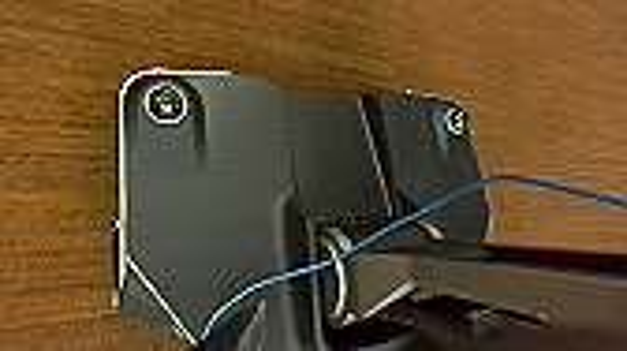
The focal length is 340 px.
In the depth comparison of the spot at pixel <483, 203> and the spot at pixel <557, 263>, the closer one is the spot at pixel <557, 263>.
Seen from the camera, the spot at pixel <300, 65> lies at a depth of 68.2 cm.
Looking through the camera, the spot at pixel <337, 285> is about 42.1 cm away.
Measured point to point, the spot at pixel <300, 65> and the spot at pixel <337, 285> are 44.7 cm apart.
